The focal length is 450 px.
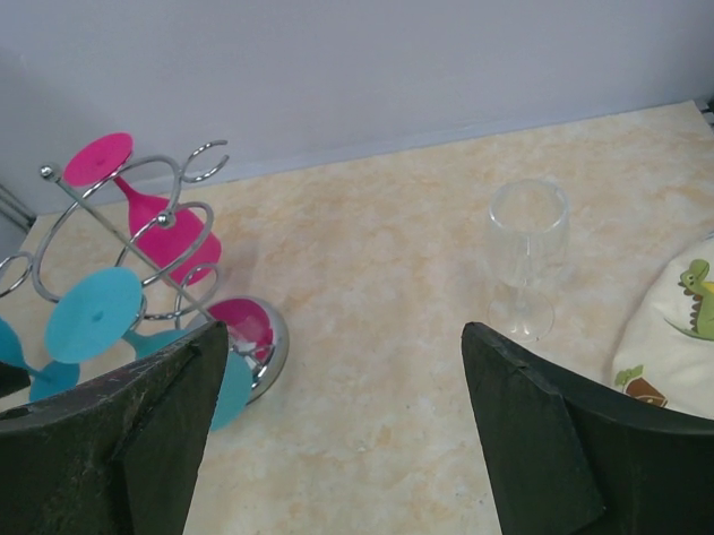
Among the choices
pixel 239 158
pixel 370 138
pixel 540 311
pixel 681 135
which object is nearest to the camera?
pixel 540 311

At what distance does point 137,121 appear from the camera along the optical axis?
2.275 feet

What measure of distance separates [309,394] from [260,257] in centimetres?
22.3

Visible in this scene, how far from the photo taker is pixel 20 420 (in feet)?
0.233

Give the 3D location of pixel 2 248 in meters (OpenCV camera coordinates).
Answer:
(-0.666, -0.036, 0.823)

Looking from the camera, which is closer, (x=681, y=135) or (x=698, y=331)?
(x=698, y=331)

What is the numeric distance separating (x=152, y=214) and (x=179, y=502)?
1.370 ft

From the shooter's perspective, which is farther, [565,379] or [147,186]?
[147,186]

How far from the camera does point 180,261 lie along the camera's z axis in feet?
1.117

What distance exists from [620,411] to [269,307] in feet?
1.655

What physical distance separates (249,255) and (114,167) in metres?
0.246

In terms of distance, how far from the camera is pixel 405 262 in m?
0.558

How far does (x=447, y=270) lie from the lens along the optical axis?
0.536 metres

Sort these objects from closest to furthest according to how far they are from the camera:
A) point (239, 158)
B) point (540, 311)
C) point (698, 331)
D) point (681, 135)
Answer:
point (698, 331)
point (540, 311)
point (681, 135)
point (239, 158)

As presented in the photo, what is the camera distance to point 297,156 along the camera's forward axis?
0.726m

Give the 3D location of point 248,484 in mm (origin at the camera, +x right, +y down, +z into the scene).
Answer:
(-111, 223, 450)

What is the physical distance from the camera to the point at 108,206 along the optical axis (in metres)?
0.796

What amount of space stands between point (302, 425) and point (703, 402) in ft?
1.175

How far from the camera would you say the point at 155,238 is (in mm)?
475

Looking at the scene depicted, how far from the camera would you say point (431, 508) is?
39.6cm

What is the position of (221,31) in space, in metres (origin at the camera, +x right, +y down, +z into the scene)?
(-0.176, -0.306, 0.571)

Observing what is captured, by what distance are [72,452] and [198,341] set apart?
5.8 cm

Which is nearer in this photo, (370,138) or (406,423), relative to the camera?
(406,423)
